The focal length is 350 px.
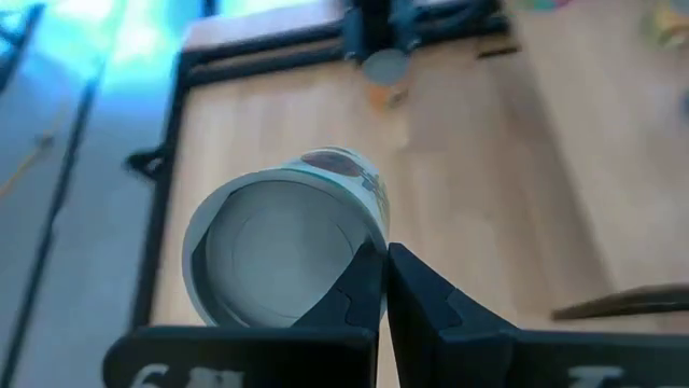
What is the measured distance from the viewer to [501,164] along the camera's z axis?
1.572 feet

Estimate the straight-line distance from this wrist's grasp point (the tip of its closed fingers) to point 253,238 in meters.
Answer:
0.042

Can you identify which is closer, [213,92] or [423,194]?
[423,194]

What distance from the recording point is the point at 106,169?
5.869ft

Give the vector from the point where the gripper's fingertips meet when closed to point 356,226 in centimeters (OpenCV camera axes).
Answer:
(-0.7, -1.0, 0.1)

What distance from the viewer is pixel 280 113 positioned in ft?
1.929

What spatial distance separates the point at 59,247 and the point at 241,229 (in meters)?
2.040

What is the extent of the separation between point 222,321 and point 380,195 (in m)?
0.074

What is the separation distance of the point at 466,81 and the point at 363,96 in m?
0.164

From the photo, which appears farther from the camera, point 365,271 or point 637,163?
point 637,163

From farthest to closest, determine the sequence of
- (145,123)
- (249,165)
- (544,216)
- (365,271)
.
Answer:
(145,123) → (249,165) → (544,216) → (365,271)

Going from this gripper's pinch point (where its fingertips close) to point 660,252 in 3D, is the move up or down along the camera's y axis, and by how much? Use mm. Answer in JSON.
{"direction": "down", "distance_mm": 24}

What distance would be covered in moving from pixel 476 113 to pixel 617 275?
310 mm

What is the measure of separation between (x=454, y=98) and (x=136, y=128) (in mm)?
1887

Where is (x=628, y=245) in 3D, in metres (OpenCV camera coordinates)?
(0.226, 0.038, 0.277)

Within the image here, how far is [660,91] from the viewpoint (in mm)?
324

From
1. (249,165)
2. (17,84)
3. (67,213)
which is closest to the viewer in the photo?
(249,165)

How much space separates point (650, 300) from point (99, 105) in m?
2.498

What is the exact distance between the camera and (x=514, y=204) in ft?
1.490

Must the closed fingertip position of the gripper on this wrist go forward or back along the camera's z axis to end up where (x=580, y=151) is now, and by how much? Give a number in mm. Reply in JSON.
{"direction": "forward", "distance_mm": 206}

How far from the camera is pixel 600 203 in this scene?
11.60 inches

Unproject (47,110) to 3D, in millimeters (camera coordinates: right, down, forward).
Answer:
(-1792, -524, 2060)

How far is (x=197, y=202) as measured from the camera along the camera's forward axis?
548 mm

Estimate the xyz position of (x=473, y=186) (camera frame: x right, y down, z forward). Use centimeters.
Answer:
(17.1, -1.5, 47.4)

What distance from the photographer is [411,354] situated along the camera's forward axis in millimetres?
74

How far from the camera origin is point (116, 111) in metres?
1.957

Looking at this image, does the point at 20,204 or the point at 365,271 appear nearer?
the point at 365,271
